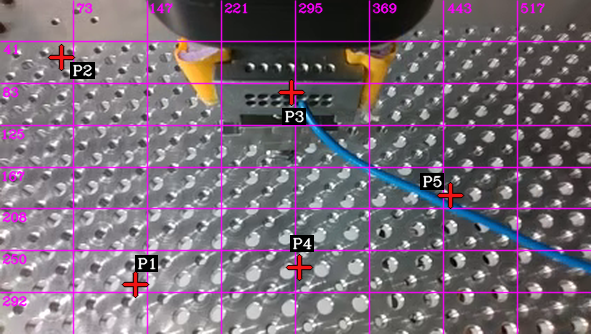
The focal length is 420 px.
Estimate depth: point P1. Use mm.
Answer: 241 mm from the camera.
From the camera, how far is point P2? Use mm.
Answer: Looks like 308 mm.
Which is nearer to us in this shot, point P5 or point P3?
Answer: Point P3 is the nearer one.
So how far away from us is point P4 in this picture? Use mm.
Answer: That's 246 mm.
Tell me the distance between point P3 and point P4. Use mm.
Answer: About 141 mm, straight-line.
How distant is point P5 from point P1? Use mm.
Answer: Around 197 mm, point to point.
